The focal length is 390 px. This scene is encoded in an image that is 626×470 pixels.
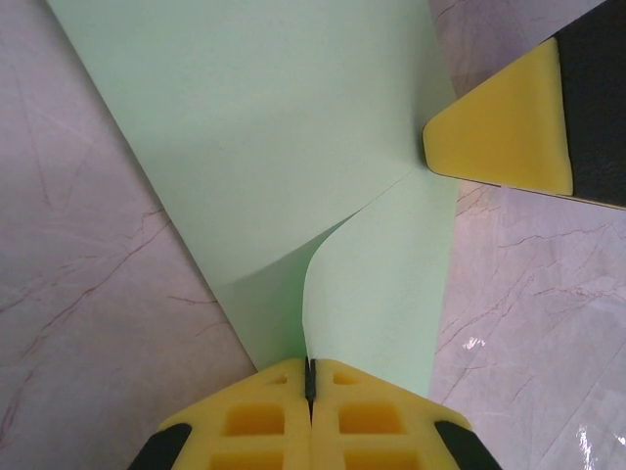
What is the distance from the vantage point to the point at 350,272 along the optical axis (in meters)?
0.103

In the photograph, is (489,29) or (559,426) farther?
(559,426)

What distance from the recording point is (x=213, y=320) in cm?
8.3

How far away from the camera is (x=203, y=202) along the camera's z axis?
0.081 meters

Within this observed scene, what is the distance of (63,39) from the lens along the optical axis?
0.219 ft

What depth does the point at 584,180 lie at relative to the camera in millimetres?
83

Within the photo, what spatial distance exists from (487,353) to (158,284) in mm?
119

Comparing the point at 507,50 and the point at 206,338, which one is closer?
the point at 206,338

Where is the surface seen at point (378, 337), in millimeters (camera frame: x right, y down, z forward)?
(20, 29, 109)

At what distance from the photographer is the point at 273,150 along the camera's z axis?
90 mm

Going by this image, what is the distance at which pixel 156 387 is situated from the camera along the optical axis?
7.7cm

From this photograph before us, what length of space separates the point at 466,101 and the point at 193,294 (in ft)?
0.271

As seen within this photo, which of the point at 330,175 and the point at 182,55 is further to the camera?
the point at 330,175

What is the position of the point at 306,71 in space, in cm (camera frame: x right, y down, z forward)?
(0.0, -4.1, 9.5)

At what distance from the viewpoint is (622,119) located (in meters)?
0.078

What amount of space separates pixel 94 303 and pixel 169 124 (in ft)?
0.122

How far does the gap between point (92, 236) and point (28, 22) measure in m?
0.037

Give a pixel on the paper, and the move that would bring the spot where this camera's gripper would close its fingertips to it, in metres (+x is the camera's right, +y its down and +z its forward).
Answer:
(284, 147), offset (-0.006, -0.056, -0.001)
